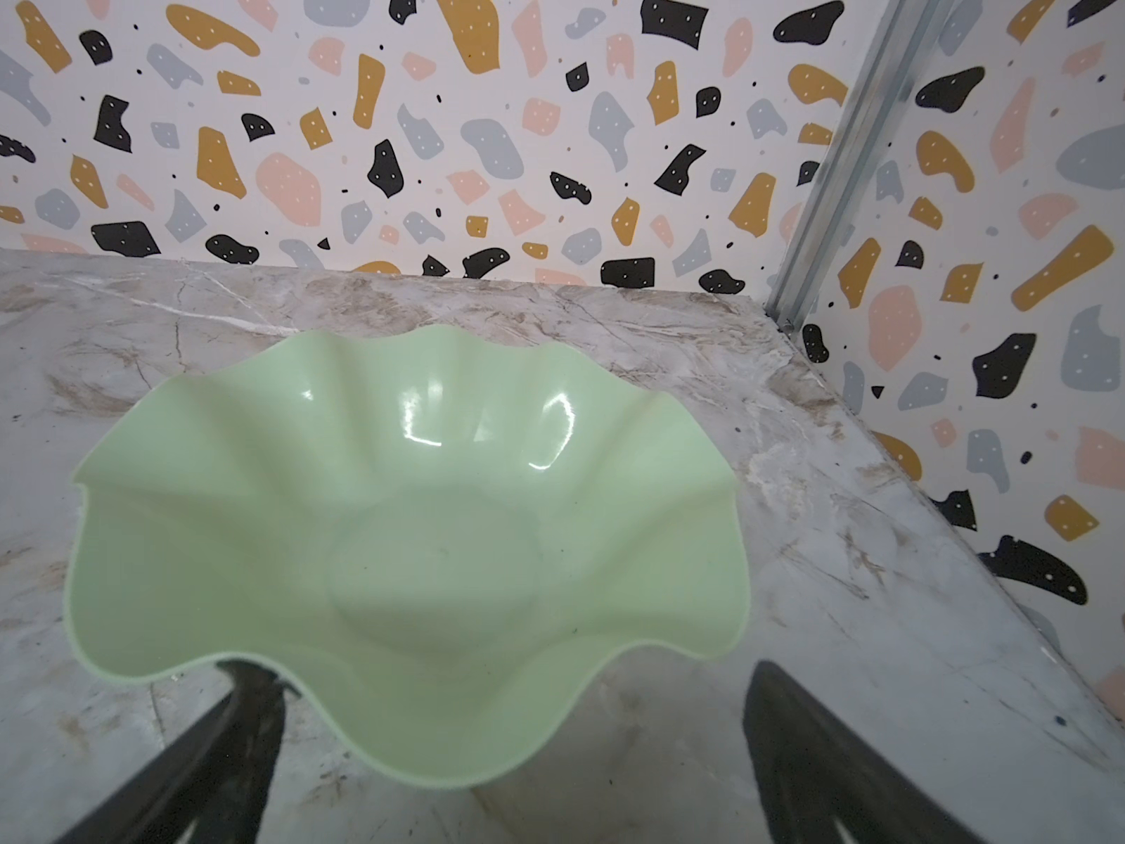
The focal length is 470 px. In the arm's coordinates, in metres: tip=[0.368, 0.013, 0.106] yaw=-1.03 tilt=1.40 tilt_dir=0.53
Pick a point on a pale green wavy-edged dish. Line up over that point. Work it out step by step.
Pale green wavy-edged dish: at (406, 510)
Spot straight below the gripper: (499, 841)
Gap right in the picture: about -0.051 m
Gap up in the picture: about 0.117 m
Picture right, in the arm's axes = (cos(yaw), sin(yaw)) = (cos(-1.03), sin(-1.03)) = (0.515, -0.857)
Picture up, in the arm's axes = (-sin(yaw), cos(yaw)) = (0.857, 0.515)
Move = gap right * picture right + gap up * picture up = -0.051 * (0.515, -0.857) + 0.117 * (0.857, 0.515) = (0.074, 0.104) m
Target = tip + move = (0.368, 0.013) + (0.074, 0.104) = (0.442, 0.117) m
Distance to move = sqrt(0.074^2 + 0.104^2) = 0.128 m
Lined up before the move (within 0.02 m)? 0.128 >= 0.02, so no
